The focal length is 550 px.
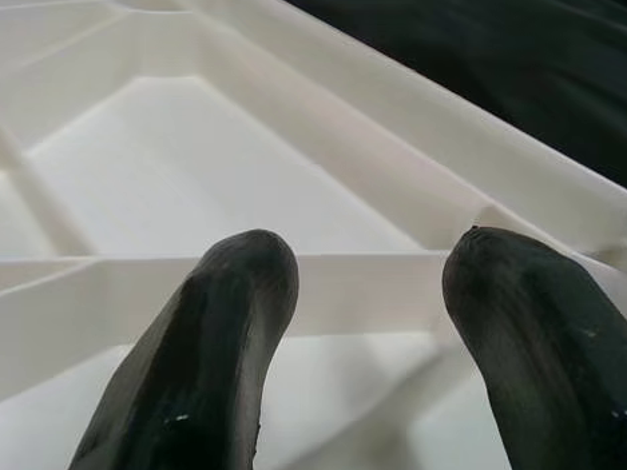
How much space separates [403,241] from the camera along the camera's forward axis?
0.21 metres

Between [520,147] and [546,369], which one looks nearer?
[546,369]

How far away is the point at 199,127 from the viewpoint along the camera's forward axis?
0.829 ft

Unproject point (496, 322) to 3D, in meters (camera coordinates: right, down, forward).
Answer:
(0.026, 0.013, 0.078)

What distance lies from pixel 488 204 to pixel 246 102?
0.13 metres

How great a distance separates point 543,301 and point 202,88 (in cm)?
24.2

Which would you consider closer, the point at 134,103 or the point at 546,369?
the point at 546,369

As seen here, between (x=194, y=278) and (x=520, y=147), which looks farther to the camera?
(x=520, y=147)

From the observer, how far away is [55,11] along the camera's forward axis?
9.18 inches

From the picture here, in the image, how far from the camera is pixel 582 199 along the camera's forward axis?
18.6 cm

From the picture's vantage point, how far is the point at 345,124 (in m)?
0.23

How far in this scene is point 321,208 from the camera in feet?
0.71

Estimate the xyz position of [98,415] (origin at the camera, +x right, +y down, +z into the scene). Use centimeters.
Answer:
(-2.5, 2.1, 6.6)

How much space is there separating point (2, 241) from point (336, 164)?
0.13m

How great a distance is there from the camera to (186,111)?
10.28 inches

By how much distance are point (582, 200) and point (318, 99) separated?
116 millimetres

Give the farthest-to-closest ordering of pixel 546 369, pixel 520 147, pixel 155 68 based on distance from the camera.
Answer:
pixel 155 68
pixel 520 147
pixel 546 369

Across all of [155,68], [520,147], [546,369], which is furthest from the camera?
[155,68]

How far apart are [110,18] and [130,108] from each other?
1.69 inches

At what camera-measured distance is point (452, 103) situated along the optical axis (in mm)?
215

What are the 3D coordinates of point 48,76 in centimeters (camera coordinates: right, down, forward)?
(-11.0, -6.6, 23.0)

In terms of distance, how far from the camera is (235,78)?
10.71 inches

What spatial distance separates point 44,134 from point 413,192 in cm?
15.3
